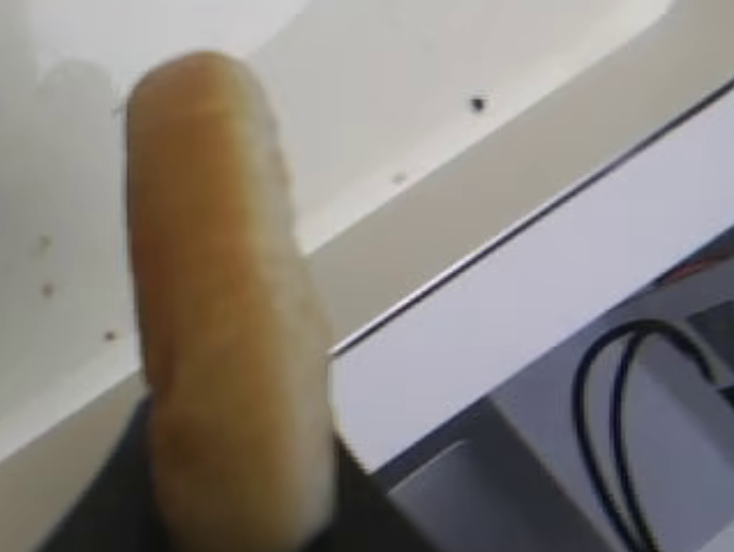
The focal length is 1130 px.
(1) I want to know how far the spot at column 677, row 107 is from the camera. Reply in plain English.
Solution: Maybe 26.1 cm.
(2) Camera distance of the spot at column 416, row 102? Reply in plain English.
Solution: Depth: 25.5 cm.
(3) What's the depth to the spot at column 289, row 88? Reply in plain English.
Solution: Depth: 23.9 cm.
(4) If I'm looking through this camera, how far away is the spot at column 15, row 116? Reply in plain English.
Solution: 21.2 cm.
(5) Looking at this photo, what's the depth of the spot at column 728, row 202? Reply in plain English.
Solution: Its depth is about 31.4 cm.
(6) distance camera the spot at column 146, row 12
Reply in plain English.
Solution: Around 21.7 cm.
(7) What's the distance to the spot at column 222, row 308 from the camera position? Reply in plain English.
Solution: I'd say 9.4 cm.
